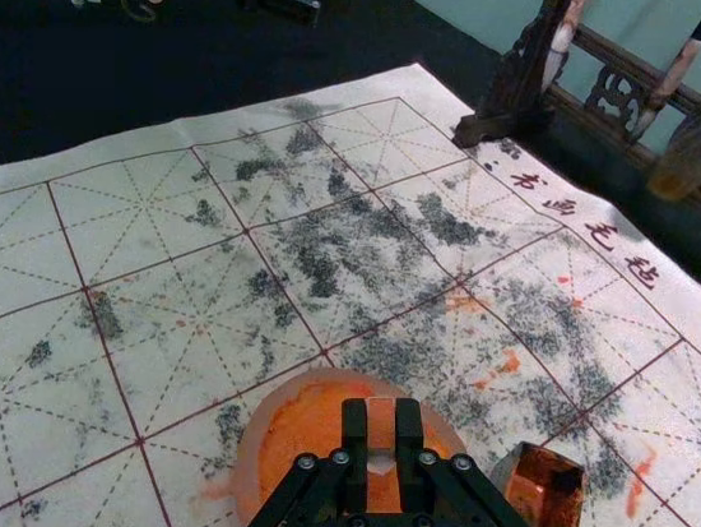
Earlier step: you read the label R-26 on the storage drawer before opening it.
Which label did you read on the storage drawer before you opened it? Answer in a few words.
R-26

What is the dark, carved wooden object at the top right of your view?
A brush stand

Is the small block at (381, 424) out past 70 mm from the camera? (yes/no)
Yes.

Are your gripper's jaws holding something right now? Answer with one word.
Yes

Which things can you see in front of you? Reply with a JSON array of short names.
["white felt mat", "round dish of orange paste", "small orange-and-white block", "small open brown box", "brush stand", "brushes"]

